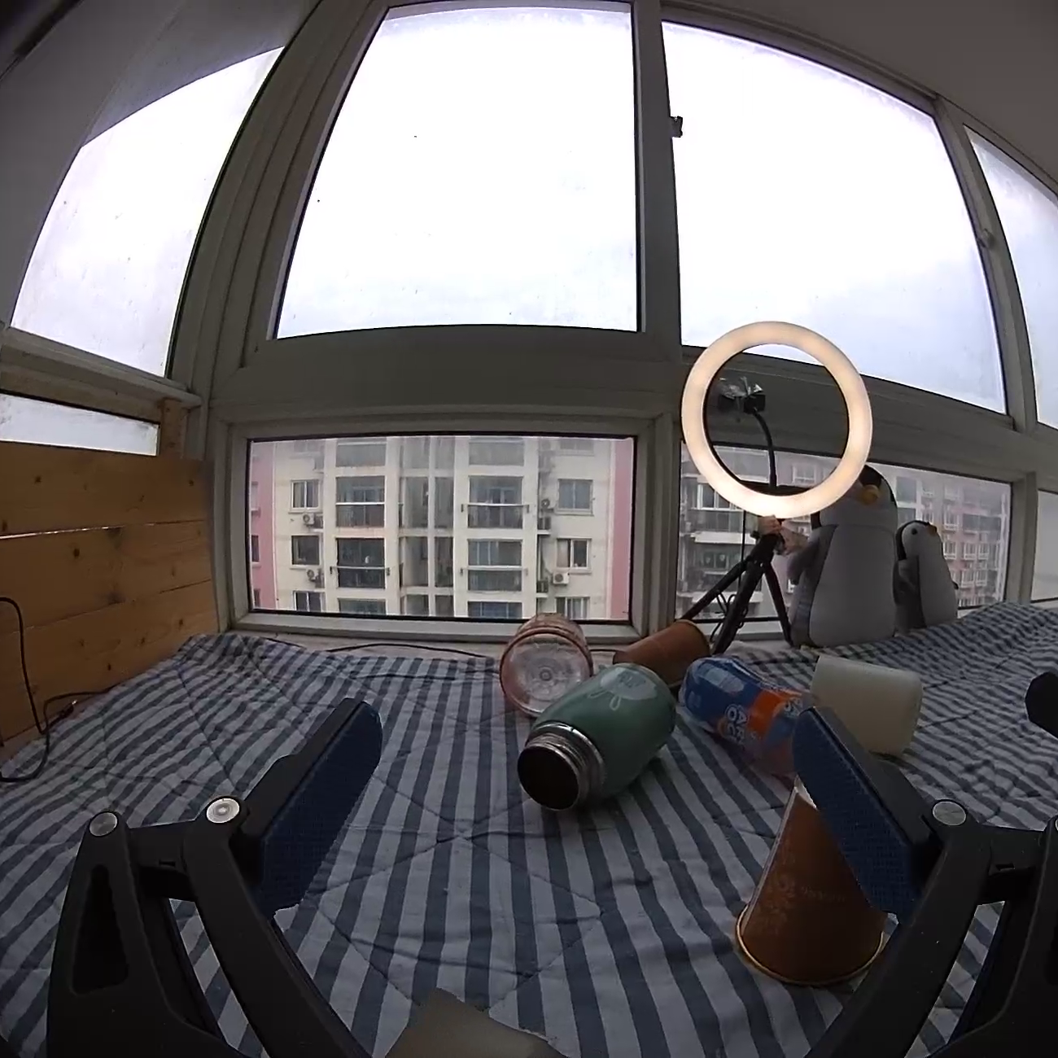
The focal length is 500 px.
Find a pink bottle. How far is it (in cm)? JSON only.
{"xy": [545, 664], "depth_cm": 43.9}
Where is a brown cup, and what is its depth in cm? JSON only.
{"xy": [663, 648], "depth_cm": 49.4}
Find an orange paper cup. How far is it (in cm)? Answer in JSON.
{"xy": [810, 904], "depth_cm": 14.3}
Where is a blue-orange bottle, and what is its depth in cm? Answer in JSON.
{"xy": [741, 713], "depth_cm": 35.2}
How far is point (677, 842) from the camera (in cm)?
25.5
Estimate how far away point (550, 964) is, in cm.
16.2
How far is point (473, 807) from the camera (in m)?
0.29
